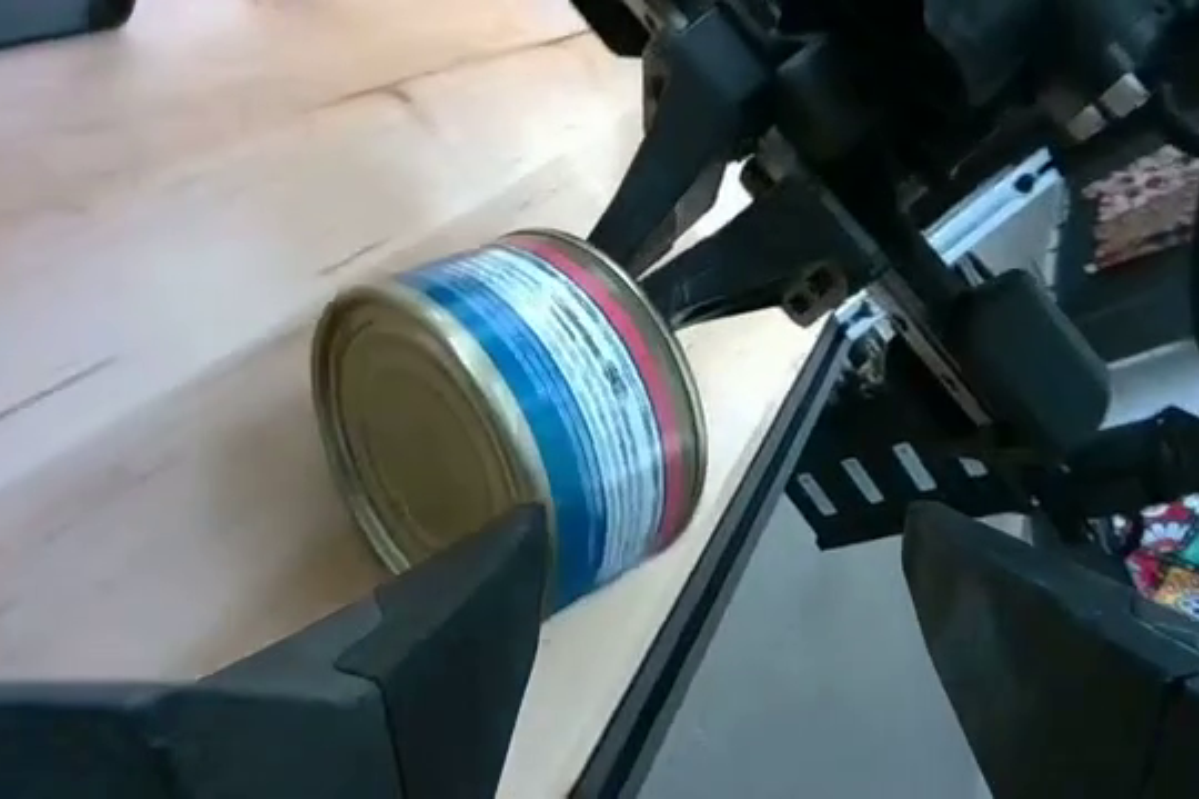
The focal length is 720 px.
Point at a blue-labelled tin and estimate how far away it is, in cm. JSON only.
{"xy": [527, 422], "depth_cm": 11.8}
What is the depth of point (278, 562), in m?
0.156
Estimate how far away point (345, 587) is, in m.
0.164
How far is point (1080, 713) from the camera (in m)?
0.068
